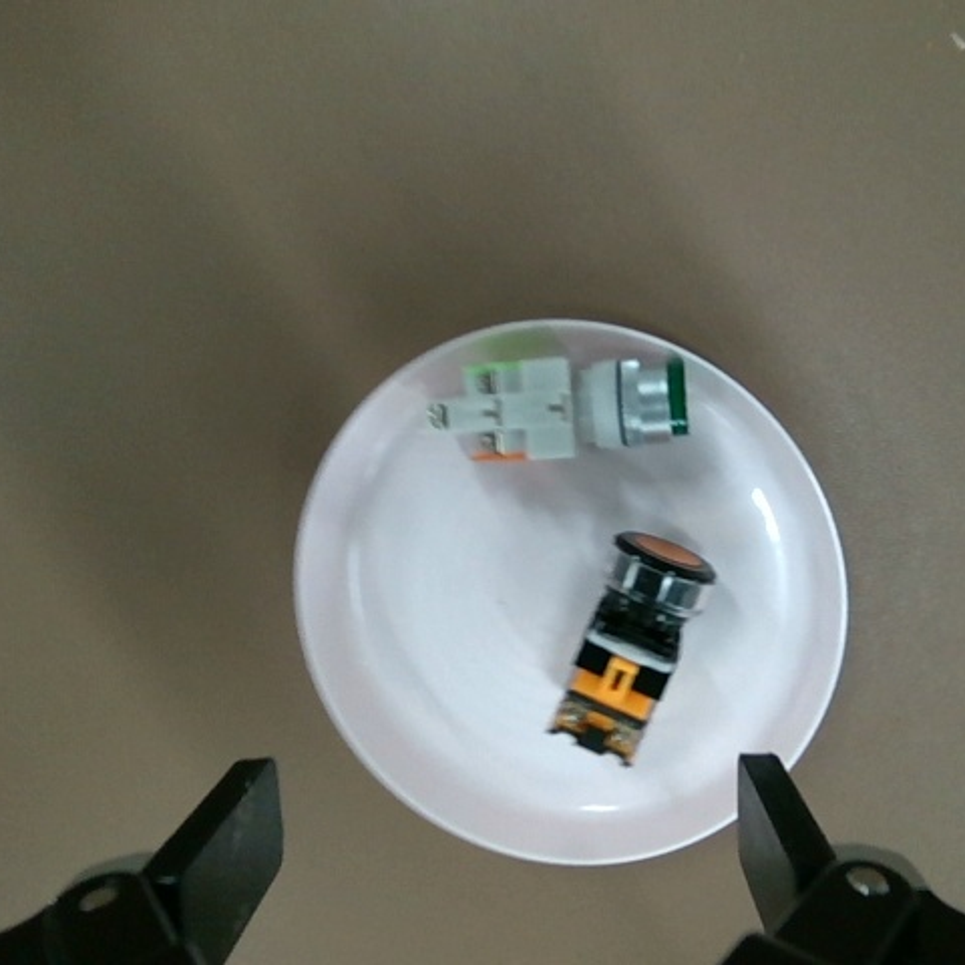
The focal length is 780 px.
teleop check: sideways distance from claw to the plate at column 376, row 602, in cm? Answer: 5.5 centimeters left
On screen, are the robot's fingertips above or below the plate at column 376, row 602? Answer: below
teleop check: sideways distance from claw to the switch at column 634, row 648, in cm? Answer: 3.4 centimeters right
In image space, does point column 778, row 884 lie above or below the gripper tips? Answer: below
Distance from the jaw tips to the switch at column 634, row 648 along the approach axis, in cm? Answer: 7.2 centimeters
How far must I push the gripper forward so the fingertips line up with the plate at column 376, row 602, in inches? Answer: 4.8 inches
